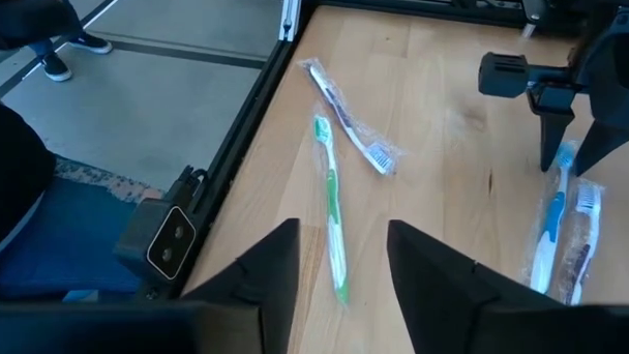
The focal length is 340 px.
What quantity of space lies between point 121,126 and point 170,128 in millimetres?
229

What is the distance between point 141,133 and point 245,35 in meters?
0.860

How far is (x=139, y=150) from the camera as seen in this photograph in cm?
143.8

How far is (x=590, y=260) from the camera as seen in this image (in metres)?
0.264

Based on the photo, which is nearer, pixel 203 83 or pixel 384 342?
pixel 384 342

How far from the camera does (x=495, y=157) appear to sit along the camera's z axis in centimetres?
32.9

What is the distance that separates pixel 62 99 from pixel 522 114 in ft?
6.456

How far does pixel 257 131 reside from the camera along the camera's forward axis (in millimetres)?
355

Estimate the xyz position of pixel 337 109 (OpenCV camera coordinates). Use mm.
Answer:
(25, -73, 363)

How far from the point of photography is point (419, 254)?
0.269 feet

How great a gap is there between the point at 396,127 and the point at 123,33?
2185mm

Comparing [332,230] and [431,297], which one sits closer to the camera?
[431,297]

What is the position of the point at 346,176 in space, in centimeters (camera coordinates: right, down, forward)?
(3.0, -0.1, 31.7)

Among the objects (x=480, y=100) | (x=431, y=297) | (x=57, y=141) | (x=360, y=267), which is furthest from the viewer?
(x=57, y=141)

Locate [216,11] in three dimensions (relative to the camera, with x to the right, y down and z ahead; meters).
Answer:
(-0.619, -1.046, 2.119)

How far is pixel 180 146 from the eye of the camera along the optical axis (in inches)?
56.92

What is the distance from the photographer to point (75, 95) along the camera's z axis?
5.431 ft

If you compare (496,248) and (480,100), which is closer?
(496,248)

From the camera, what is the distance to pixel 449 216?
29.0 cm

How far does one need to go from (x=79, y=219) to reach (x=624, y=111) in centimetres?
64.8

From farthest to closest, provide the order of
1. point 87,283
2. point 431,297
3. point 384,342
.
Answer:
point 87,283
point 384,342
point 431,297

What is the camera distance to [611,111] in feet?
0.740

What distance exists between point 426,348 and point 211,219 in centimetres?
24.5
